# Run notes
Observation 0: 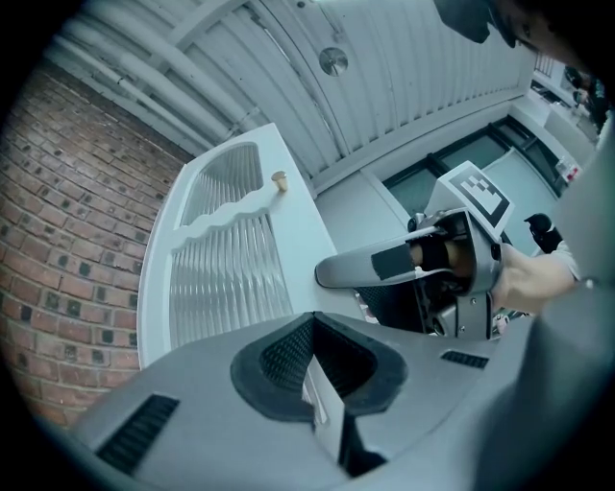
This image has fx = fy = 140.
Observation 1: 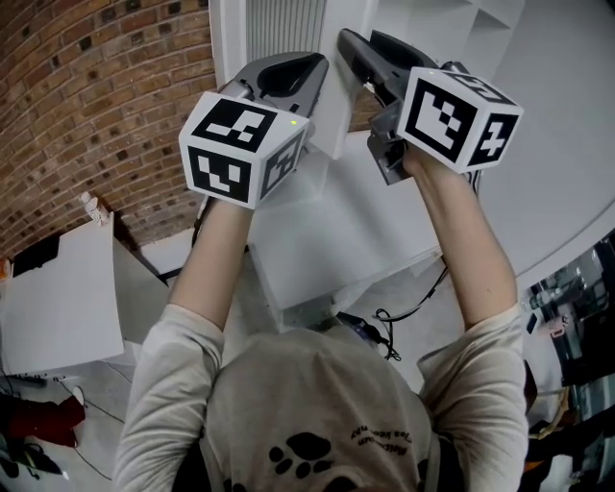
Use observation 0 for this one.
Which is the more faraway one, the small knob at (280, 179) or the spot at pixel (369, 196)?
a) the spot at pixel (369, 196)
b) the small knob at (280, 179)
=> a)
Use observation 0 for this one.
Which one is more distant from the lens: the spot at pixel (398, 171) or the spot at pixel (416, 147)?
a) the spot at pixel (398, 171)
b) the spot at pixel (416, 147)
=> a)
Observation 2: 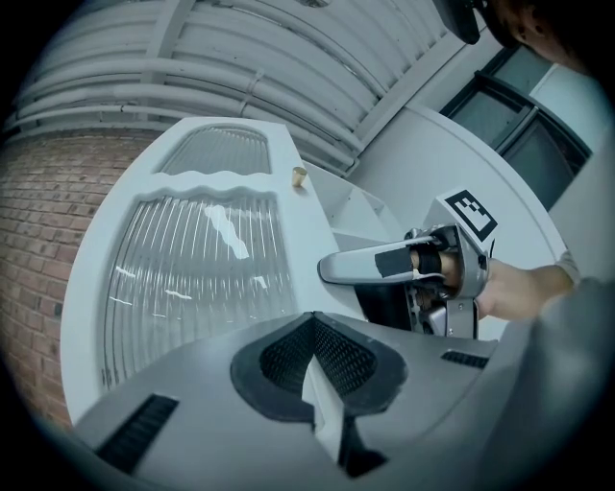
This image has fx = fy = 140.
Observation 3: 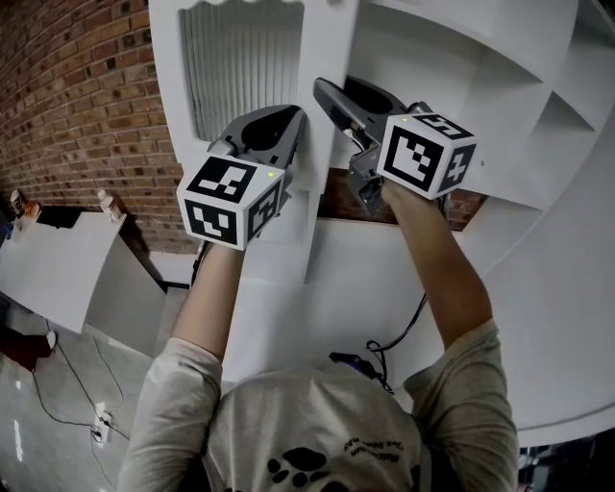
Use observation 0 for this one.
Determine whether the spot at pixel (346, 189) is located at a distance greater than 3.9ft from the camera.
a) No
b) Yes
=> b)
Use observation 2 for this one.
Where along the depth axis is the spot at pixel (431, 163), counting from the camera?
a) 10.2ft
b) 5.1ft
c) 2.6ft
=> c)
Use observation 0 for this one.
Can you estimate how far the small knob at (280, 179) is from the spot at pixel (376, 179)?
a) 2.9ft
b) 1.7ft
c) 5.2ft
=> c)
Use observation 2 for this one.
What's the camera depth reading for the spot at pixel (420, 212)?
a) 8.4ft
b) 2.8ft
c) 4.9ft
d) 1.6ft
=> b)
